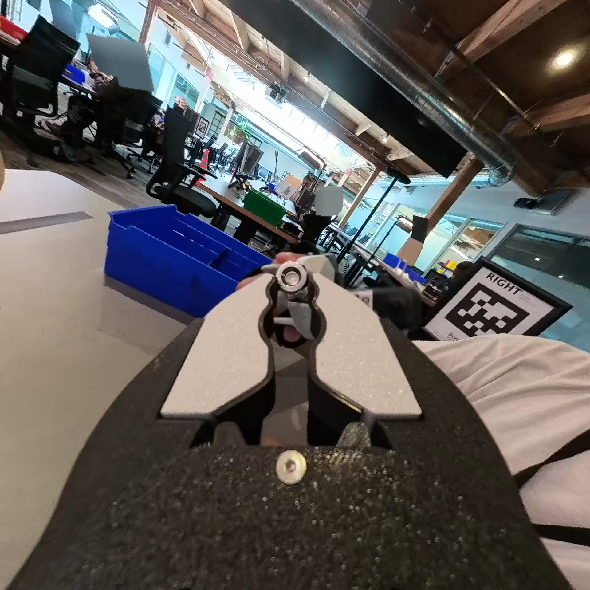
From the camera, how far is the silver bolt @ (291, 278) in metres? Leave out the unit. 0.137
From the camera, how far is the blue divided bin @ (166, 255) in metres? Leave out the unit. 0.373
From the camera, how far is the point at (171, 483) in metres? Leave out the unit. 0.047
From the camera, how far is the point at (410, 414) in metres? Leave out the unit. 0.062
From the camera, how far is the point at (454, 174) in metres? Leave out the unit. 4.587
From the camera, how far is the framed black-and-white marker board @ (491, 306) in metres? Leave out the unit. 0.753
